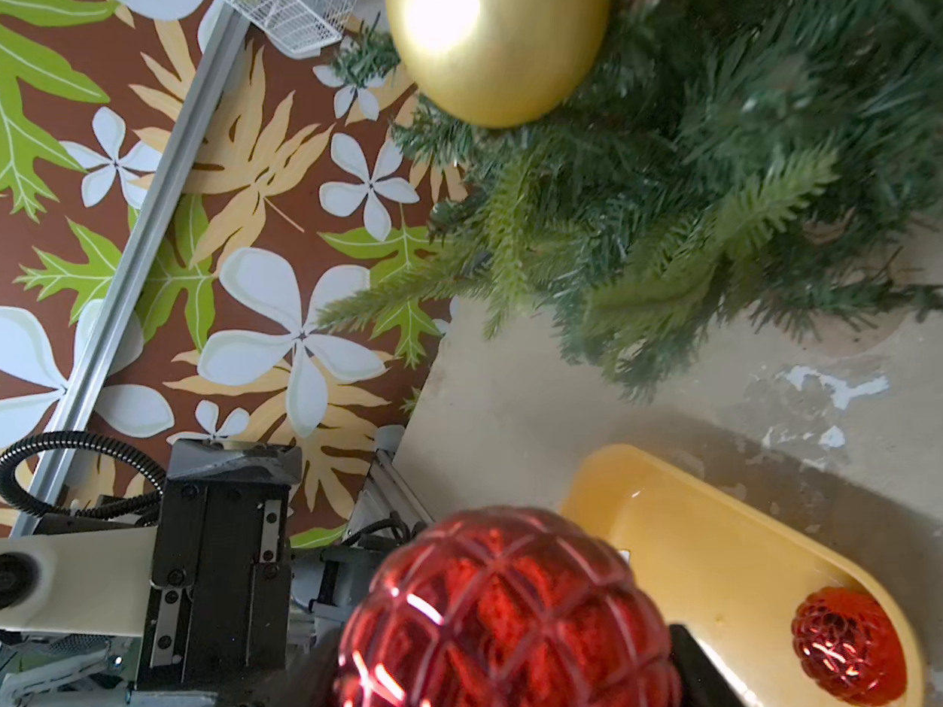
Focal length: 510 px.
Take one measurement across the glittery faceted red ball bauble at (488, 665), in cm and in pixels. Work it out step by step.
True span ≈ 4.7 cm
Opposite edges: (341, 665), (671, 665)
Apparent span = 671 - 341 = 330 px
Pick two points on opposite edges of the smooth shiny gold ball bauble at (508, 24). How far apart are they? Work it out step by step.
True span ≈ 5.3 cm
Opposite edges: (390, 24), (606, 24)
Apparent span = 606 - 390 = 216 px
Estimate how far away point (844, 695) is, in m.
0.26
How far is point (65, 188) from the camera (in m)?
0.57
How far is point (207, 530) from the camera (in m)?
0.26
